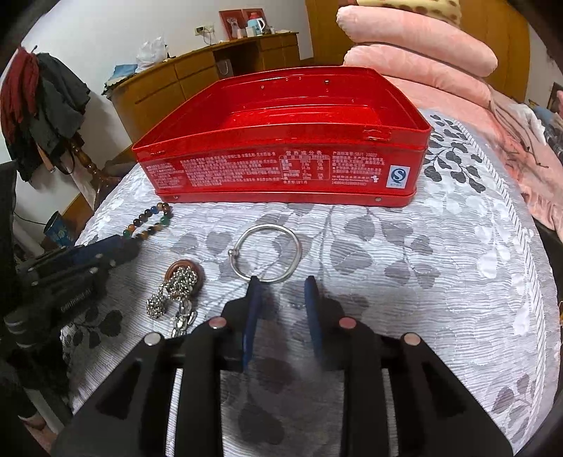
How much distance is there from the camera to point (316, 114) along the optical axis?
28.0 centimetres

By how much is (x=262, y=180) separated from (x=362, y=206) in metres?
0.08

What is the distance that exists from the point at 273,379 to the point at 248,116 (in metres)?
0.34

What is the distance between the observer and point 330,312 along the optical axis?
0.265 feet

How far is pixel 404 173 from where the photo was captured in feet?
0.42

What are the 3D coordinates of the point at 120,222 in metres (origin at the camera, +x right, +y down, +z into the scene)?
(-0.183, -0.009, 0.195)

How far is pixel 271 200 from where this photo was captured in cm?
17.4

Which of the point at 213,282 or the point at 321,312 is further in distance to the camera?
the point at 213,282

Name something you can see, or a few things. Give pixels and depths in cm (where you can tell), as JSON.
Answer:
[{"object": "silver bangle", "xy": [266, 254]}, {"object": "red tin", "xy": [282, 165], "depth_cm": 14.4}, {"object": "bed", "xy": [440, 281], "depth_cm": 11.0}]

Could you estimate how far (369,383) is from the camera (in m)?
0.04

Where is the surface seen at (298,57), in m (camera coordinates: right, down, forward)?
(0.197, -2.146, 2.032)

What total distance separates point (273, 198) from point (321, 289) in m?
0.08

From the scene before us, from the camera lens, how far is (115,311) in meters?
0.13

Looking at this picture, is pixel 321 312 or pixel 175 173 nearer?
pixel 321 312

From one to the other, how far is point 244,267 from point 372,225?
0.312 feet

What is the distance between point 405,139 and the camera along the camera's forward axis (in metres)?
0.11

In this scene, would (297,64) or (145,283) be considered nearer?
(145,283)

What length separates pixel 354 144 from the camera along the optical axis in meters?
0.12
